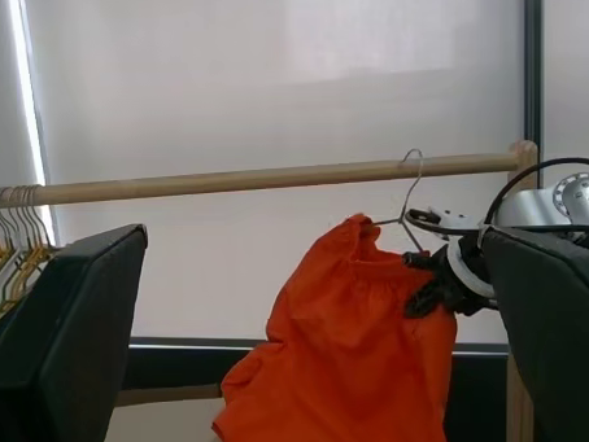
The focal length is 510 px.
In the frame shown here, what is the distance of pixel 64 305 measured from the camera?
0.220ft

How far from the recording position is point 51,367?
0.201ft

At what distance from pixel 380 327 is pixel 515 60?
31.00 inches

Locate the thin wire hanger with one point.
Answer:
[409, 197]

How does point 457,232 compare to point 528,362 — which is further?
point 457,232

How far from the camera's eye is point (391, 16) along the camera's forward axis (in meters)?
1.108

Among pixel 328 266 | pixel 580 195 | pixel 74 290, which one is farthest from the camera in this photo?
pixel 328 266

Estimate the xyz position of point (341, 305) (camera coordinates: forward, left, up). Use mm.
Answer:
(576, -52, -93)

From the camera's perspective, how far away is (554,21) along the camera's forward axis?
1026 millimetres

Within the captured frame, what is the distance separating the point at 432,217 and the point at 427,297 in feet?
0.270

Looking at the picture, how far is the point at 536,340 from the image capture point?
90 mm

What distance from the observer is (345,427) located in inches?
22.83

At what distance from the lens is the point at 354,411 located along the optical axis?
57.6 cm

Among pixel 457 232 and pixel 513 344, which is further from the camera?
pixel 457 232

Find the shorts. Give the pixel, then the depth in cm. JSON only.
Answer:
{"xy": [350, 384], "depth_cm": 56.7}

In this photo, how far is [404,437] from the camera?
21.90 inches

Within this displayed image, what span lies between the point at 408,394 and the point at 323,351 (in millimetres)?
100

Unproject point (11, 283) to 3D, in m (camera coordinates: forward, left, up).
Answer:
(0.731, 0.421, -0.092)
